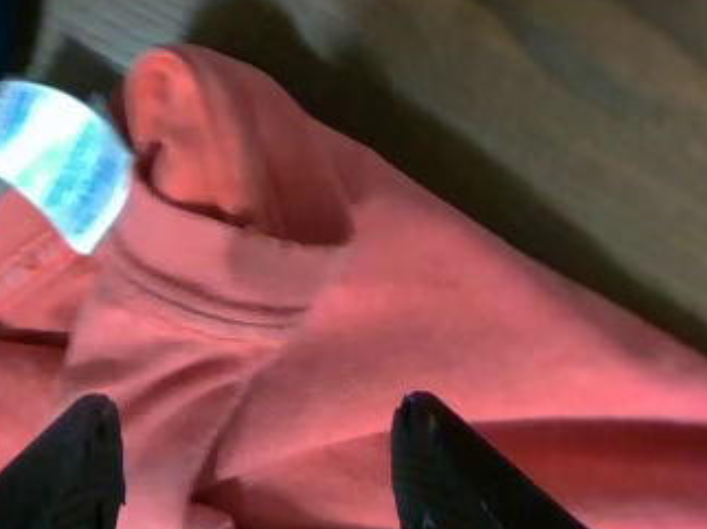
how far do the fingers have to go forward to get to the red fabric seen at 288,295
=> 41 millimeters
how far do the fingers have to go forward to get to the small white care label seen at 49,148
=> 74 millimeters
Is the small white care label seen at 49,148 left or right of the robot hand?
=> Left
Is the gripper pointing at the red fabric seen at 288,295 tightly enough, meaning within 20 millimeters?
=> Yes
